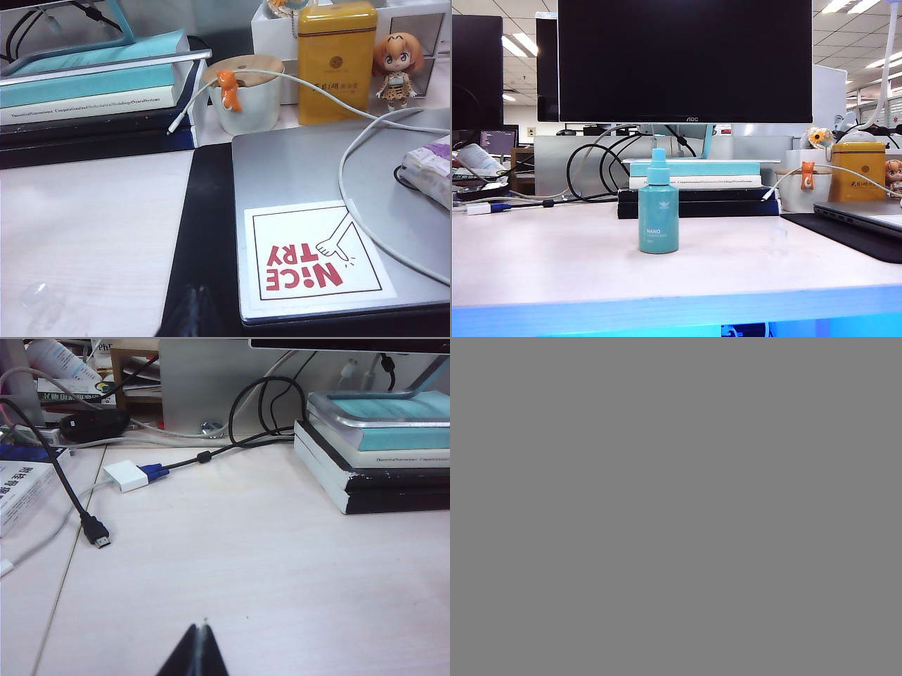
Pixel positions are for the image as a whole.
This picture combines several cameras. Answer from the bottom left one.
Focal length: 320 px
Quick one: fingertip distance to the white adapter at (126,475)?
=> Around 0.358m to the white adapter at (126,475).
